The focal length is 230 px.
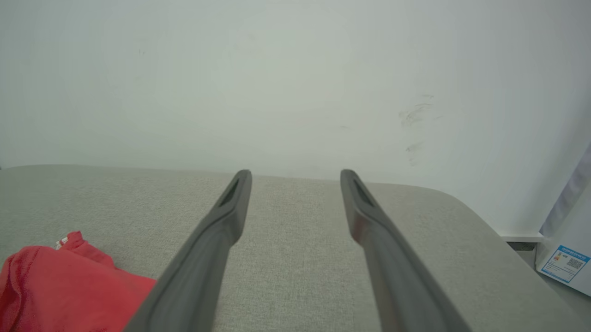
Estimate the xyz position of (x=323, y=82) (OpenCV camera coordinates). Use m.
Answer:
(0.077, -0.212, 0.584)

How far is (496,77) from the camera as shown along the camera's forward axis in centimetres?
54.6

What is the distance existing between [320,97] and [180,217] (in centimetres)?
43.7

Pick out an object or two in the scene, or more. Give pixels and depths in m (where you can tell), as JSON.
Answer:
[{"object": "blue label", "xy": [563, 262]}, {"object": "garment", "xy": [64, 286], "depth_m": 0.193}]

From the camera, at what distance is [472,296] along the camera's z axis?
24.8 centimetres

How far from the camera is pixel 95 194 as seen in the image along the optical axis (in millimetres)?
397

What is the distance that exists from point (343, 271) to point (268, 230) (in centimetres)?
11.8

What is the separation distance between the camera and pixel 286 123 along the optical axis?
635 millimetres

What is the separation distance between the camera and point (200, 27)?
1.799 feet

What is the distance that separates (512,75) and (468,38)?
155 mm

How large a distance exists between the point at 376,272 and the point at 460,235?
0.370m

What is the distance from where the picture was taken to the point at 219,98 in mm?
618

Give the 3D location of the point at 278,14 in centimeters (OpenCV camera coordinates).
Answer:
(-3.7, -35.5, 52.7)

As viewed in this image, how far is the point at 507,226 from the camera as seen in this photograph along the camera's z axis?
2.383 ft

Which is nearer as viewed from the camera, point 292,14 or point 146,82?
point 292,14

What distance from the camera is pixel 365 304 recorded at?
9.23 inches

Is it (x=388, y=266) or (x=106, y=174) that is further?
(x=106, y=174)

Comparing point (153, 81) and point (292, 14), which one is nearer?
point (292, 14)
